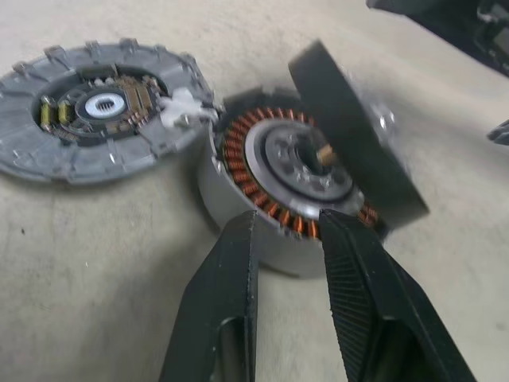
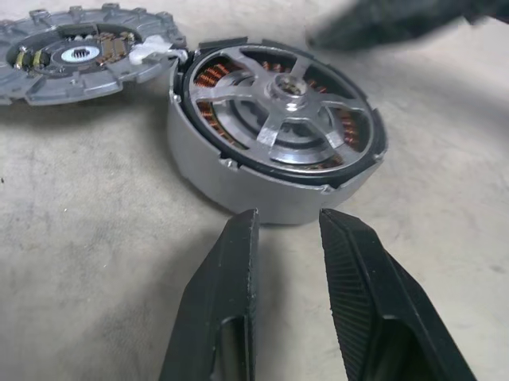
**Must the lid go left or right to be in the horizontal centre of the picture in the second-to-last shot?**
Left.

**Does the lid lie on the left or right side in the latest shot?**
Left.

